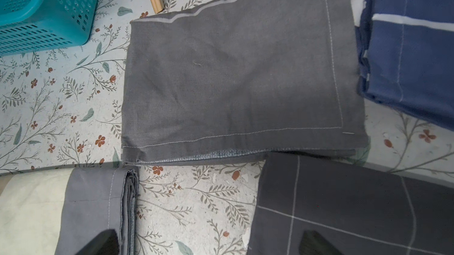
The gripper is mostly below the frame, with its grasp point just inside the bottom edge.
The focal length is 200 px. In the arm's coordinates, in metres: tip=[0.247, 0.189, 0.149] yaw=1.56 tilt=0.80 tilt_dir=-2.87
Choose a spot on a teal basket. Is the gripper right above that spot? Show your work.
Teal basket: pixel (31, 13)
Where the gripper would land: (249, 214)
Offset right in the image: about -0.251 m
Offset up in the image: about 0.224 m
Image right, in the arm's axes = (cos(yaw), sin(yaw)) = (cos(1.56), sin(1.56)) = (0.011, 1.000)
Image up, in the arm's axes = (-sin(yaw), cos(yaw)) = (-1.000, 0.011)
Move = offset right * image right + offset up * image up = -0.251 * (0.011, 1.000) + 0.224 * (-1.000, 0.011) = (-0.227, -0.249) m
Target = tip + move = (0.247, 0.189) + (-0.227, -0.249) = (0.020, -0.060) m
Distance to move = sqrt((-0.227)^2 + (-0.249)^2) = 0.337 m
Lined up (within 0.02 m)? 0.337 >= 0.02, so no
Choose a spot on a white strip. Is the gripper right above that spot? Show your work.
White strip: pixel (398, 19)
Where the gripper would land: (249, 214)
Offset right in the image: about 0.165 m
Offset up in the image: about 0.182 m
Image right, in the arm's axes = (cos(yaw), sin(yaw)) = (cos(1.56), sin(1.56)) = (0.011, 1.000)
Image up, in the arm's axes = (-sin(yaw), cos(yaw)) = (-1.000, 0.011)
Move = offset right * image right + offset up * image up = 0.165 * (0.011, 1.000) + 0.182 * (-1.000, 0.011) = (-0.180, 0.167) m
Target = tip + move = (0.247, 0.189) + (-0.180, 0.167) = (0.067, 0.356) m
Distance to move = sqrt((-0.180)^2 + 0.167^2) = 0.246 m
Lined up (within 0.02 m)? 0.246 >= 0.02, so no
